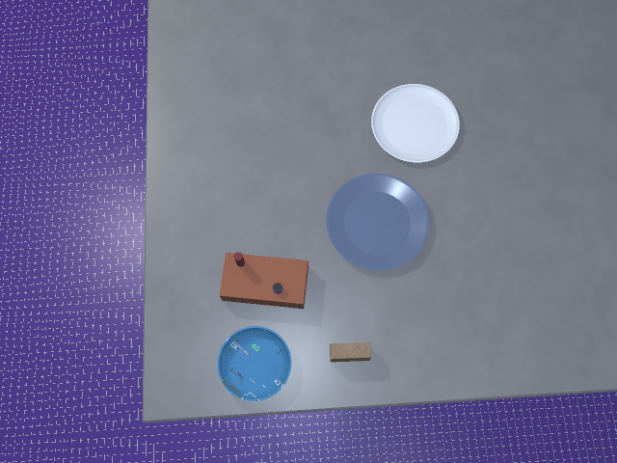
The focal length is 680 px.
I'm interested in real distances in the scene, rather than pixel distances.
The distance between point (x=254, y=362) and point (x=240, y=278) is 12 cm.
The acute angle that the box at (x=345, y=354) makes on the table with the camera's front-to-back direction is 90 degrees.
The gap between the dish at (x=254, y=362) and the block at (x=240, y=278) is 4 cm.
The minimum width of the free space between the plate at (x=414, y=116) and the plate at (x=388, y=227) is 3 cm.
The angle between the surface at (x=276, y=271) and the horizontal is 0 degrees.
